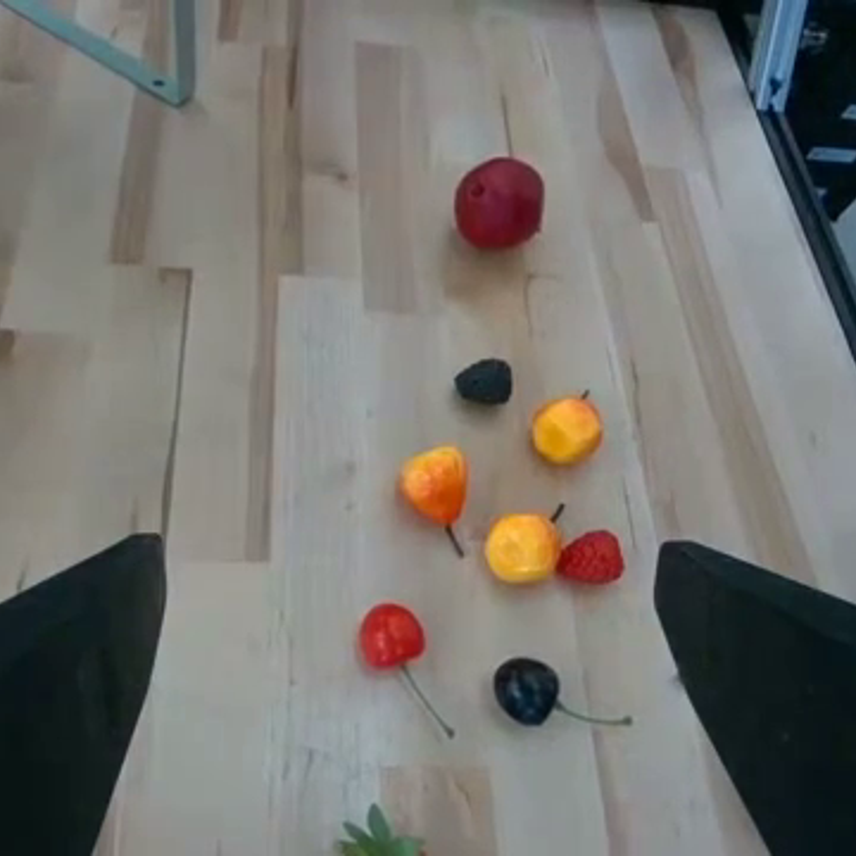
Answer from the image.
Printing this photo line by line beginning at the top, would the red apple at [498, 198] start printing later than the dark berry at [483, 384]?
No
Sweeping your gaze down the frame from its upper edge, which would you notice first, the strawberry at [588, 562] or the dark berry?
The dark berry
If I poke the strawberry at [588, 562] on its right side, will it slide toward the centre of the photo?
Yes
